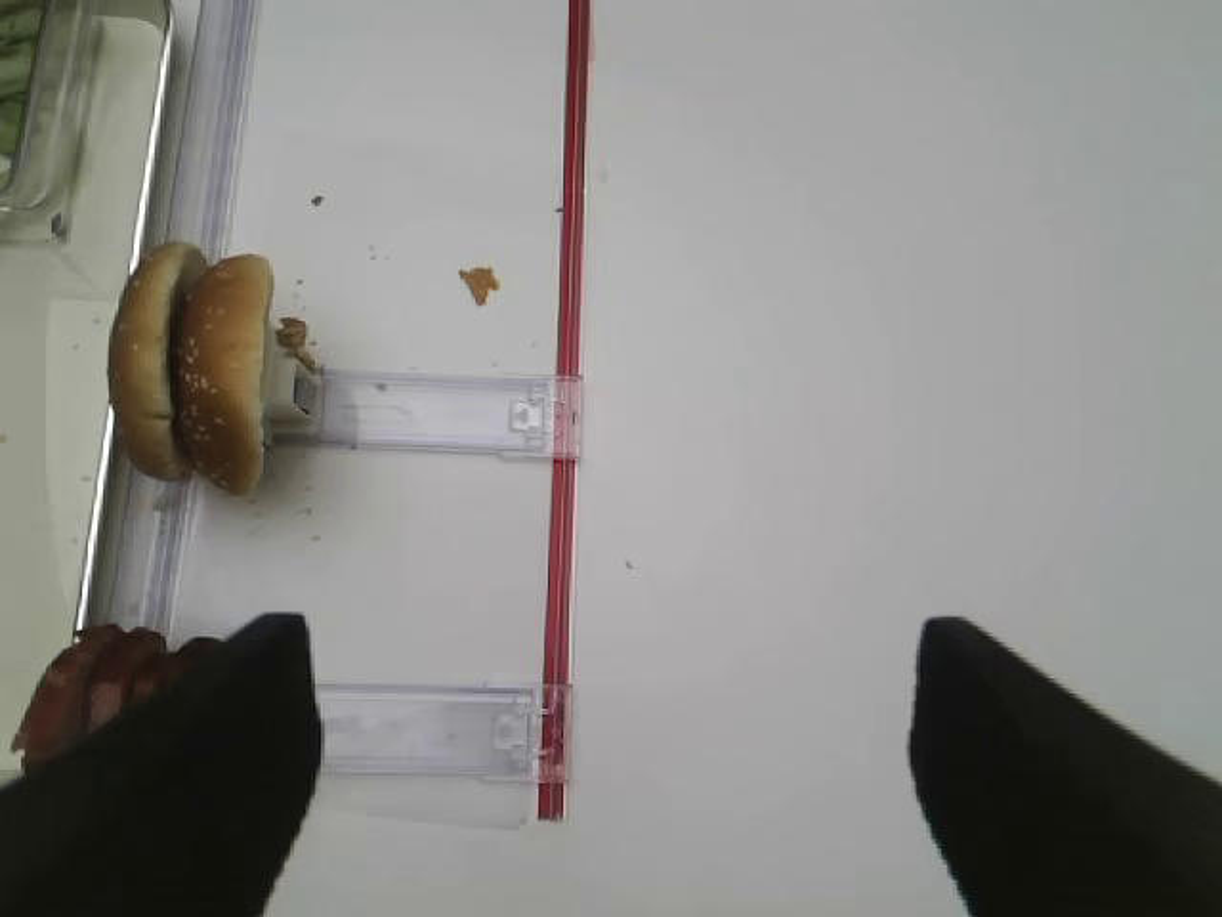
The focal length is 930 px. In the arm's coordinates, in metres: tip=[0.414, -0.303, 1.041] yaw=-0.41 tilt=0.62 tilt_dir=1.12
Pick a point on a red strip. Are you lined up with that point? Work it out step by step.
Red strip: at (558, 648)
Going straight down, the gripper lands at: (589, 668)
Error right in the picture ≈ -0.013 m
Error up in the picture ≈ 0.008 m
Picture right, in the arm's axes = (cos(yaw), sin(yaw)) = (cos(-0.41), sin(-0.41)) = (0.917, -0.399)
Picture up, in the arm's axes = (-sin(yaw), cos(yaw)) = (0.399, 0.917)
Move = error right × picture right + error up × picture up = -0.013 × (0.917, -0.399) + 0.008 × (0.399, 0.917) = (-0.009, 0.013) m
Goal = tip + move = (0.414, -0.303) + (-0.009, 0.013) = (0.405, -0.290) m
Distance to move = √((-0.009)² + 0.013²) = 0.016 m
Lined up (within 0.02 m)? 0.016 < 0.02, so yes
